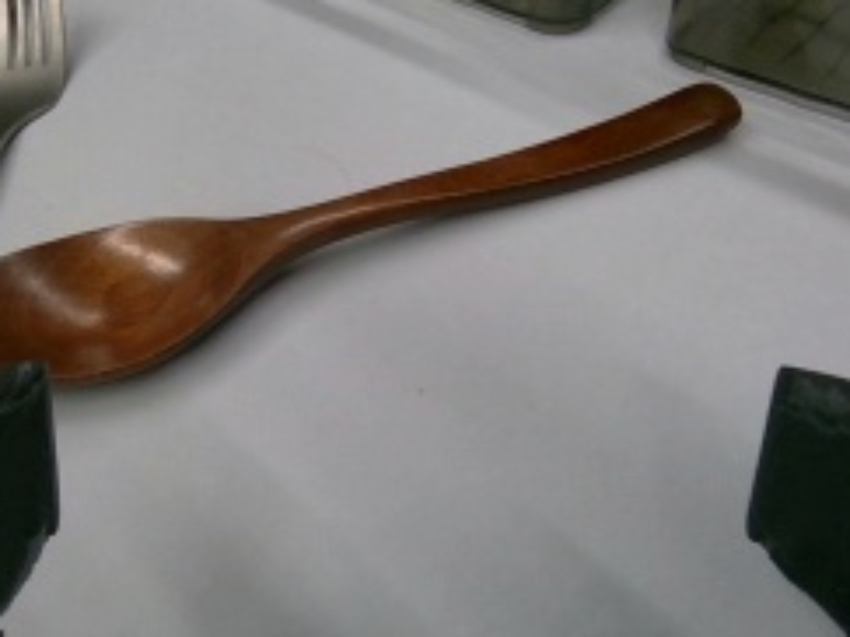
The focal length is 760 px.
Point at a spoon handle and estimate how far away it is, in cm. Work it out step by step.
Pixel: (687, 117)
Edges: (278, 246), (739, 105)
Size in the image = √((739 − 278)² + (246 − 105)²) = 482 px
Real size ≈ 10.8 cm
Distance from the camera = focal length × real size / size in the image = 760 × 10.8 / 482 = 17.0 cm
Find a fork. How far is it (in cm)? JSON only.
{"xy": [29, 75], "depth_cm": 23.2}
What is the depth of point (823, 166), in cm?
16.0
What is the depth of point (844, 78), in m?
0.165
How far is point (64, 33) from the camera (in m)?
0.245
